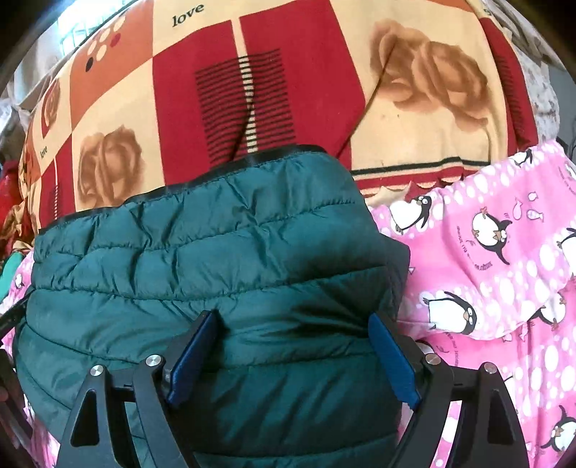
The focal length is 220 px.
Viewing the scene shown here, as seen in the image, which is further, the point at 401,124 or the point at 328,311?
the point at 401,124

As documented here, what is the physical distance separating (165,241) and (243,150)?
0.481ft

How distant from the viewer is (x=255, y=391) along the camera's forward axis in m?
0.09

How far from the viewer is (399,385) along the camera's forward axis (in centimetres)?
7.0

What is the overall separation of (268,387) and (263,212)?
0.10 meters

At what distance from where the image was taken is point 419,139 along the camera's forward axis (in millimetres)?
202

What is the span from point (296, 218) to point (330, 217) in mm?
20

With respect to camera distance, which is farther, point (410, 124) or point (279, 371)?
point (410, 124)

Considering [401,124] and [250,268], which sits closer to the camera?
[250,268]

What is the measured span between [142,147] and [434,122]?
384 mm

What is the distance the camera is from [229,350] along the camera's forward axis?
0.10m

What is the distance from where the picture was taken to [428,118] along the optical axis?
19.3cm

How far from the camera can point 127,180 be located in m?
0.25

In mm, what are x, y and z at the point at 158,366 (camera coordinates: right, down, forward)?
(-49, 42, 65)

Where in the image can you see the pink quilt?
(486, 269)

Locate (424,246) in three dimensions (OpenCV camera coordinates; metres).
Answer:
(0.134, -0.008, 0.192)

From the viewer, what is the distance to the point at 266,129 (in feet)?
0.72

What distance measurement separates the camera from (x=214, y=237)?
132mm
